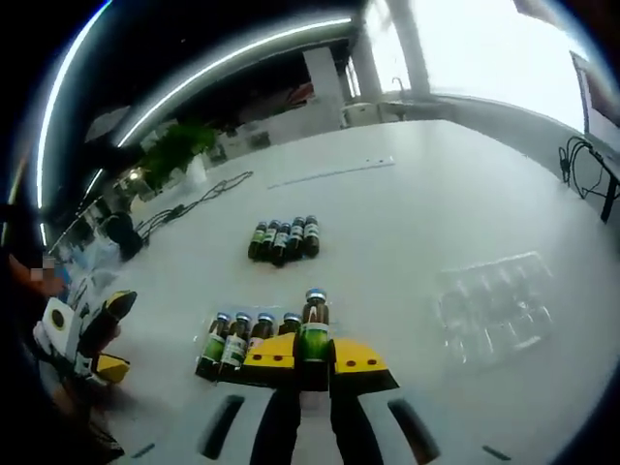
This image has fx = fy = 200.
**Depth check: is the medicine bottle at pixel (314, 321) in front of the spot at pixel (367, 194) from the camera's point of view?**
Yes.

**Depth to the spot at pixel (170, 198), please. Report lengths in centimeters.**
81.6 cm.

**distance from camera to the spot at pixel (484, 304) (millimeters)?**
About 129 mm.

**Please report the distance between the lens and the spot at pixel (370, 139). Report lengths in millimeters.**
Roughly 612 mm from the viewpoint.

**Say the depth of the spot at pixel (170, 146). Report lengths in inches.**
Roughly 22.9 in from the viewpoint.

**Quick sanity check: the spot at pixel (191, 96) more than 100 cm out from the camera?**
Yes.

